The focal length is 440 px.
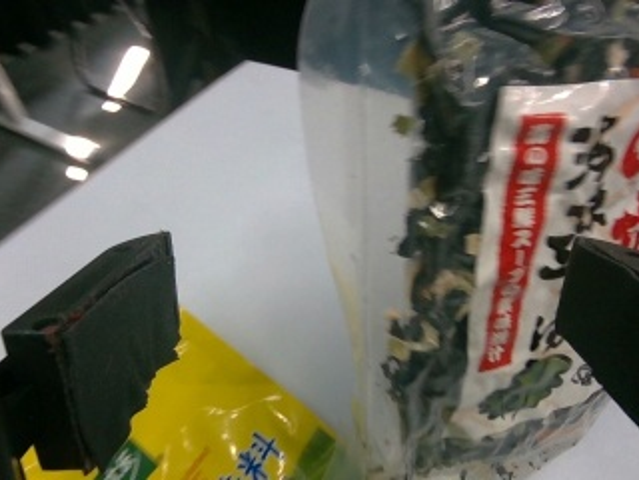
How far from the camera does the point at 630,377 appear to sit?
0.244ft

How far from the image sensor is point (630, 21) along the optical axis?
0.107 metres

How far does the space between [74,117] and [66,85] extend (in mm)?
278

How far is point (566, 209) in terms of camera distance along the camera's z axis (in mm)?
116

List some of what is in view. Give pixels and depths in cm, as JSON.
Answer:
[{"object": "yellow pack", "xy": [222, 429], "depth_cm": 20.5}]

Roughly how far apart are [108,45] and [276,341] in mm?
2212

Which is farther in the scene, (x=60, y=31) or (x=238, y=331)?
(x=60, y=31)

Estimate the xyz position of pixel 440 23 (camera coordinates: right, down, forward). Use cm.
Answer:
(2.8, -5.1, 10.0)

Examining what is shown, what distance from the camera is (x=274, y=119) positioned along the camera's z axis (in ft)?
1.348

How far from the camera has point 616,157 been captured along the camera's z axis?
0.115m

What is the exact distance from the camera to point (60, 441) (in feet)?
0.201

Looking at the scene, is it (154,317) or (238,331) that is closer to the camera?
(154,317)

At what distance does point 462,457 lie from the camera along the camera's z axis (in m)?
0.151

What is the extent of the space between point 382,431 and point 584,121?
0.108 meters

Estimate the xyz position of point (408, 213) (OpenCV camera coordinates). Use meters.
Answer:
(0.023, -0.007, 0.113)

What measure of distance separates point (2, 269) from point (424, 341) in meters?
0.289

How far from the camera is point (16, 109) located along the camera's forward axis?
1471 mm

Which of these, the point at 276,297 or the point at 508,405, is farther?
the point at 276,297
